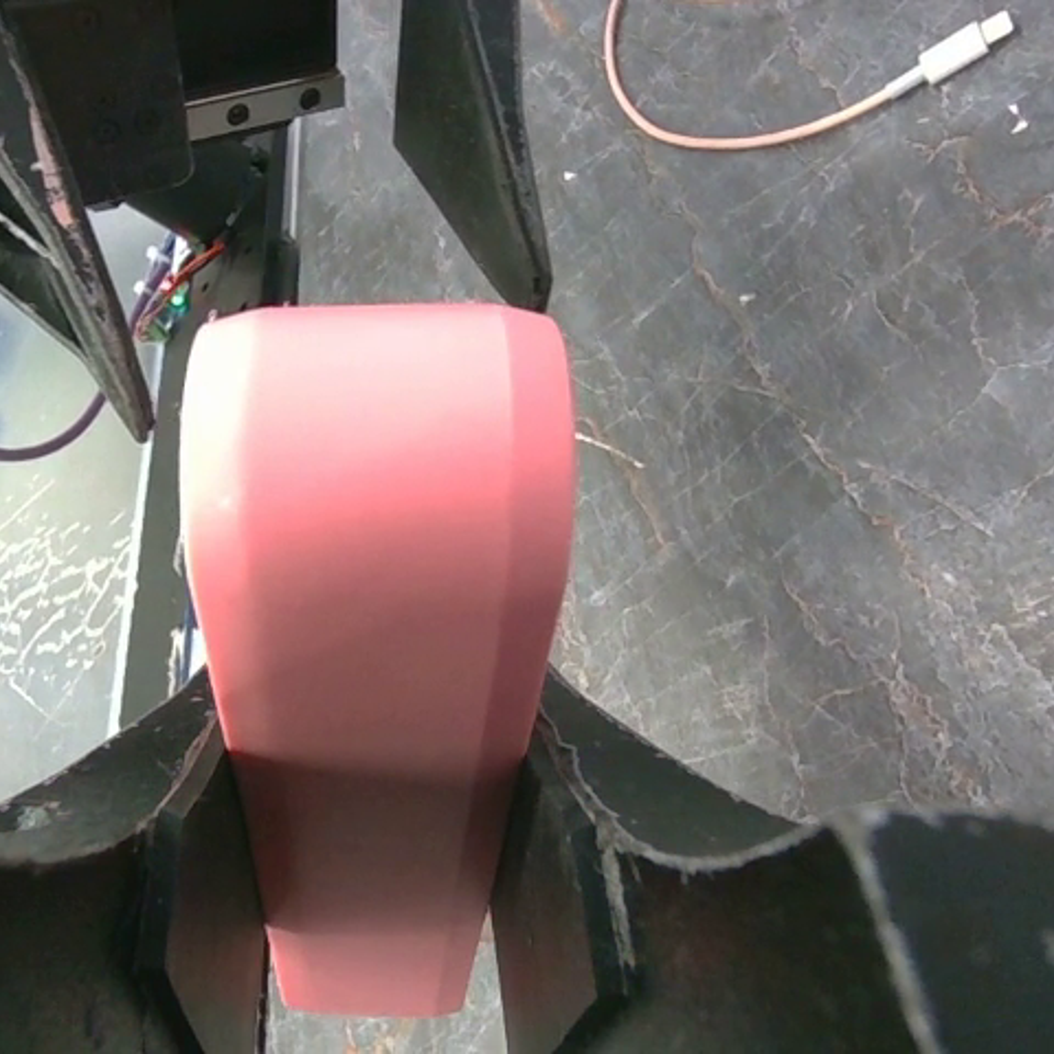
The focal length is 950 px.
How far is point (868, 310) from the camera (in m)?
0.244
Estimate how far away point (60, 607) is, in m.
0.556
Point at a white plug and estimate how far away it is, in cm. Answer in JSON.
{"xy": [960, 49], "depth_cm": 24.6}
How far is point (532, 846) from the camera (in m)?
0.090
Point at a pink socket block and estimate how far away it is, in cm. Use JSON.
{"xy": [378, 429], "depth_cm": 7.0}
